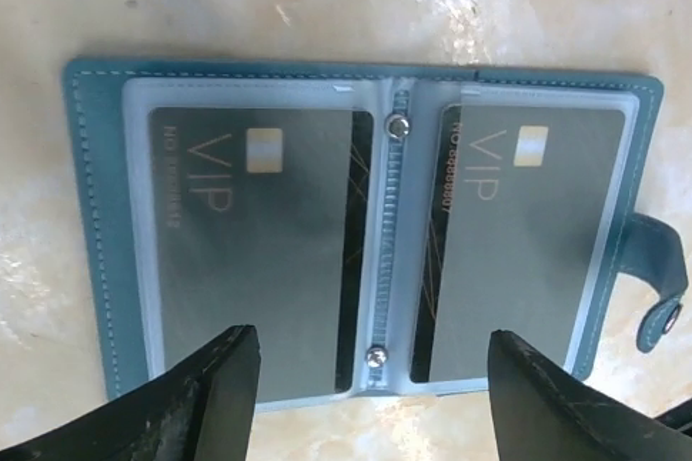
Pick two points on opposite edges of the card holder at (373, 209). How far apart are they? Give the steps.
True span ≈ 16.6 cm
Edges: (86, 231), (680, 245)
Span in pixels = √((680 - 86)² + (245 - 231)²) = 594 px
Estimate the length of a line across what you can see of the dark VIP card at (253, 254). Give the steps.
True span ≈ 5.3 cm
Edges: (159, 253), (362, 257)
Span in pixels = √((362 - 159)² + (257 - 253)²) = 203 px
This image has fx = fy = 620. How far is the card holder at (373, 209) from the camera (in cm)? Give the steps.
Distance from the camera = focal length × true span / span in pixels = 620 × 16.6 / 594 = 17.3 cm
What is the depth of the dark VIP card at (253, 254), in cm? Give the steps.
Distance from the camera = focal length × true span / span in pixels = 620 × 5.3 / 203 = 16.2 cm
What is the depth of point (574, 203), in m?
0.179
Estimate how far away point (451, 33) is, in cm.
15.9
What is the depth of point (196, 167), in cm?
14.8
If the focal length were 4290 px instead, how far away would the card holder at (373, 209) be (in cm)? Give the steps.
Distance from the camera = focal length × true span / span in pixels = 4290 × 16.6 / 594 = 119.9 cm
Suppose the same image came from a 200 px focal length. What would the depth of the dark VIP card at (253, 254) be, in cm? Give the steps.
Distance from the camera = focal length × true span / span in pixels = 200 × 5.3 / 203 = 5.2 cm
